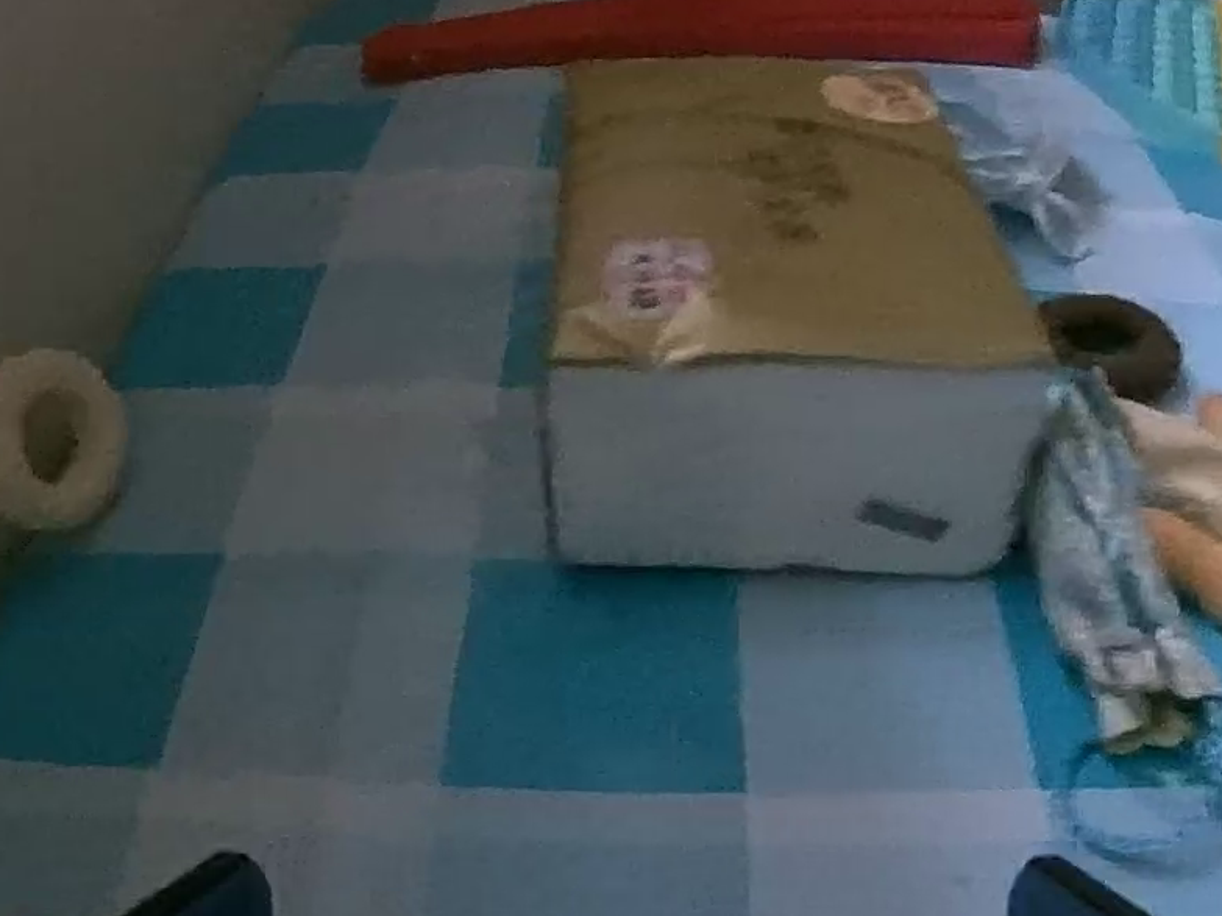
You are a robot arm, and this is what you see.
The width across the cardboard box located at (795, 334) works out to 9.1 centimetres.
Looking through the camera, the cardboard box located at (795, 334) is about 20.1 centimetres away.
